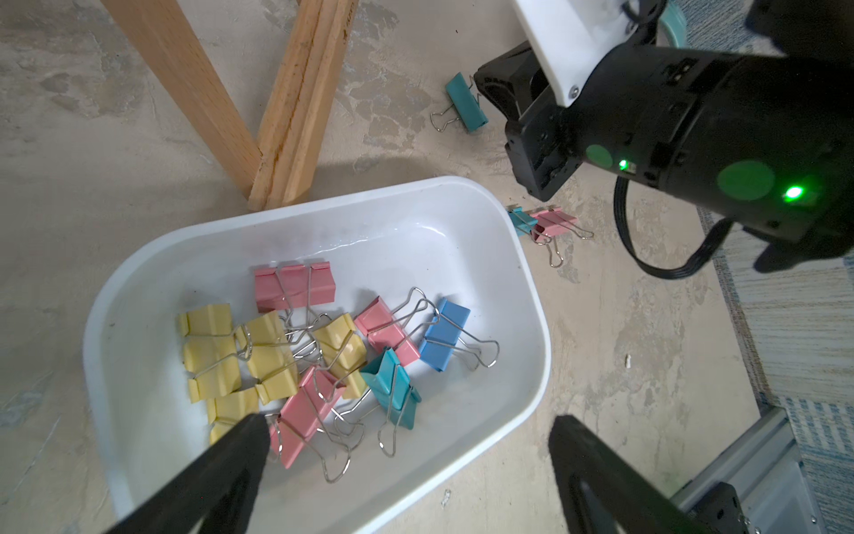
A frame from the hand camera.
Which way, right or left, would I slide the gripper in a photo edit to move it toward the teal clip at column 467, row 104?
Right.
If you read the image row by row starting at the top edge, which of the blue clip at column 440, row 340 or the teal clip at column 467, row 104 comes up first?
The teal clip.
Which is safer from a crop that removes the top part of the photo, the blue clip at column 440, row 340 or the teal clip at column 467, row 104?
The blue clip.
